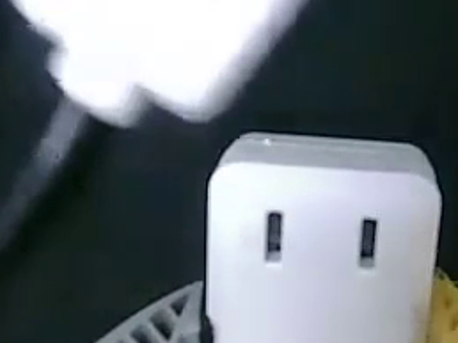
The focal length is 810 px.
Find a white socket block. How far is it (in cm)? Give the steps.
Pixel: (322, 231)
Edge pixels: (210, 318), (424, 335)
Apparent span = sqrt((424 - 210)^2 + (335 - 318)^2) = 215 px
True span: about 3.1 cm
Distance = focal length * true span / apparent span = 810 * 3.1 / 215 = 11.7 cm
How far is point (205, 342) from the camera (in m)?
0.116
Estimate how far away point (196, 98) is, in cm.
9.5
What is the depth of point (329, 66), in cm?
10.8
